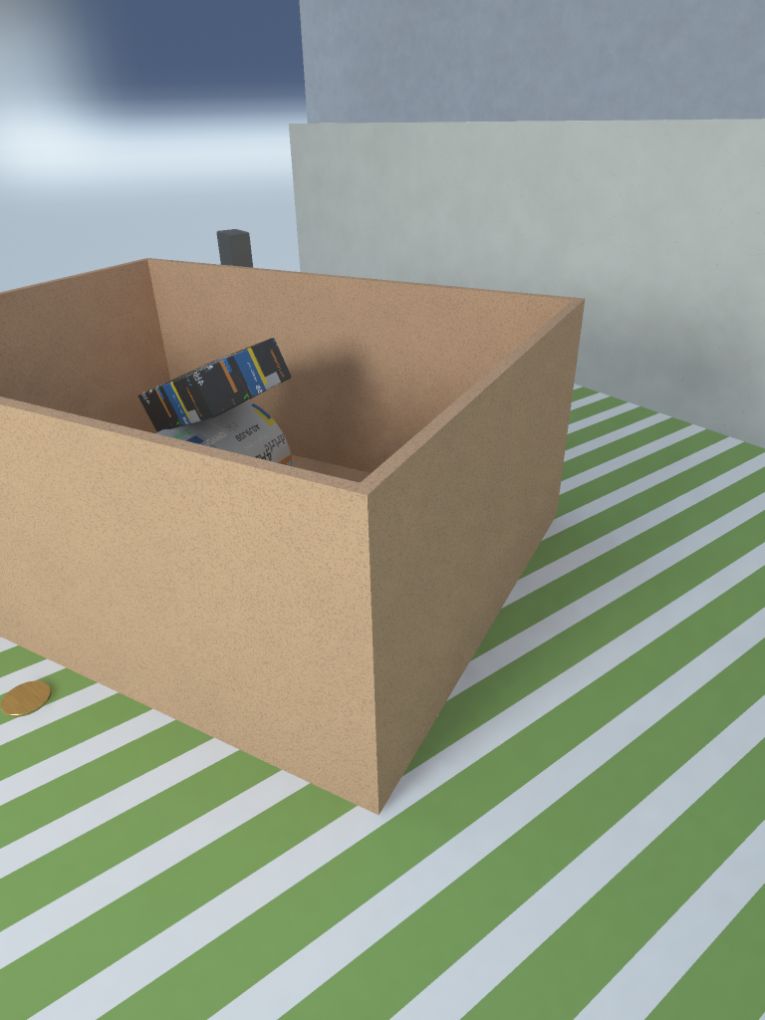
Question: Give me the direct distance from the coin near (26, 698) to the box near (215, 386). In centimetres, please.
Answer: 21.3

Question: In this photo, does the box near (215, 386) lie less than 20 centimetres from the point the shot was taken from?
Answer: No.

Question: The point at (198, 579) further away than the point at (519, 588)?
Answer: No.

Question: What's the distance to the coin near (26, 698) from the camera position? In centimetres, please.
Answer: 37.2

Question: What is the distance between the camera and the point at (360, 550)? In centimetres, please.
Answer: 23.5

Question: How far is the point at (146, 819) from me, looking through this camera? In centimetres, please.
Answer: 30.9

